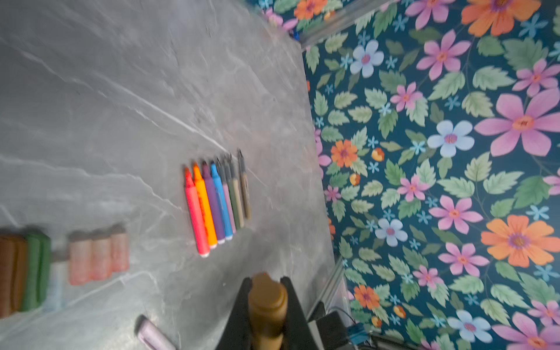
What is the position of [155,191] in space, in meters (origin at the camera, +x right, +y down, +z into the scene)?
(-0.145, 0.017, 0.251)

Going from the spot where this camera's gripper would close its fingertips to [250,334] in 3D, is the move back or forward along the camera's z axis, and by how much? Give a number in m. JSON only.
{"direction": "back", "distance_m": 0.033}

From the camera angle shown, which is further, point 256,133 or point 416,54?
point 416,54

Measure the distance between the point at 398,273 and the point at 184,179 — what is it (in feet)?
2.387

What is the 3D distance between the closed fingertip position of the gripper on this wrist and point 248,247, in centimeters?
29.0

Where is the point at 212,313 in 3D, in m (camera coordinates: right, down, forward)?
(-0.087, 0.197, 0.301)

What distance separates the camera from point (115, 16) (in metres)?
0.232

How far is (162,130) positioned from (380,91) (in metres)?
0.592

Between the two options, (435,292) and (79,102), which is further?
(435,292)

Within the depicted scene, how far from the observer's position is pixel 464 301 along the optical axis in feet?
1.830

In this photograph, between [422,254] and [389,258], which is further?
[389,258]

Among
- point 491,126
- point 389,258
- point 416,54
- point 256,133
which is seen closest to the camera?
point 256,133

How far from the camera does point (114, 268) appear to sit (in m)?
0.203

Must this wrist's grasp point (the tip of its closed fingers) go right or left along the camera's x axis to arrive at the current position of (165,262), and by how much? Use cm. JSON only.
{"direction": "left", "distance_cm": 13.3}

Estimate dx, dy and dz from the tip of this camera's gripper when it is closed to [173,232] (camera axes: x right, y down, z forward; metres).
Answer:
(-0.128, 0.019, 0.170)

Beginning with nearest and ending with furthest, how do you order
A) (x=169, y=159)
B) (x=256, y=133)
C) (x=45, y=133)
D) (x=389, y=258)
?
(x=45, y=133)
(x=169, y=159)
(x=256, y=133)
(x=389, y=258)

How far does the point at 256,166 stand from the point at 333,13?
50.3 cm

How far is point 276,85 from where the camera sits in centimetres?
49.2

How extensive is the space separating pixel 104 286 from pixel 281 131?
1.365 feet

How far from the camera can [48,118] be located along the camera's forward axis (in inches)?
7.19

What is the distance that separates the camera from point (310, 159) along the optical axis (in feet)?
2.005

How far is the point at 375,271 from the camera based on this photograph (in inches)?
27.29

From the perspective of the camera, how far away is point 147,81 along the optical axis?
254mm

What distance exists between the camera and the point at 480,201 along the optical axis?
0.498m

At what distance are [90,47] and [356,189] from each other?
70.0cm

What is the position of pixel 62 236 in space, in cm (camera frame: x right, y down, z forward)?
(-19.3, 5.2, 18.4)

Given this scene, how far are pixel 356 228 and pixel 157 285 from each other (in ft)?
2.129
